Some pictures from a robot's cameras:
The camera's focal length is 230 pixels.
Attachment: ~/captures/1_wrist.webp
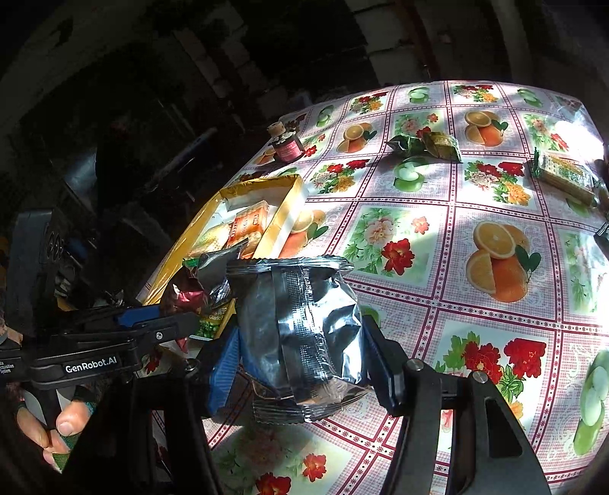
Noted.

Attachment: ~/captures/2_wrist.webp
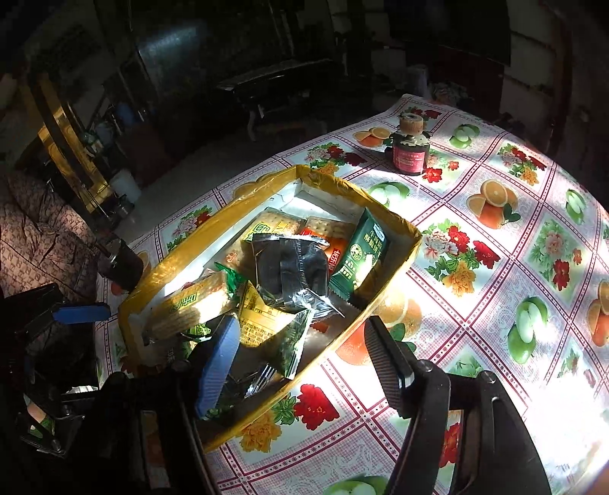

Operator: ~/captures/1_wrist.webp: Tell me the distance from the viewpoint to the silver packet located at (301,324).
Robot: roughly 0.10 meters
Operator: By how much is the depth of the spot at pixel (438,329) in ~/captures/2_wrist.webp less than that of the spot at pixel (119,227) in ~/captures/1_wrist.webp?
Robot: 2.00 meters
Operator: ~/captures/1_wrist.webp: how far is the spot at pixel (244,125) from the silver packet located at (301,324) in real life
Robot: roughly 3.21 meters
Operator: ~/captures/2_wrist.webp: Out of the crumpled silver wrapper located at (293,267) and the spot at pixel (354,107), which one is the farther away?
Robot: the spot at pixel (354,107)
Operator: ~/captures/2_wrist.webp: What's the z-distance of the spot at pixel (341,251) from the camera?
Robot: roughly 0.22 meters
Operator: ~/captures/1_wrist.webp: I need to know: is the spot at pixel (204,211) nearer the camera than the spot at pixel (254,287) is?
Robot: nope
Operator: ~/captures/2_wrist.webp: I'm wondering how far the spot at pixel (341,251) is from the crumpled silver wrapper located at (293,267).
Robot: roughly 0.06 meters
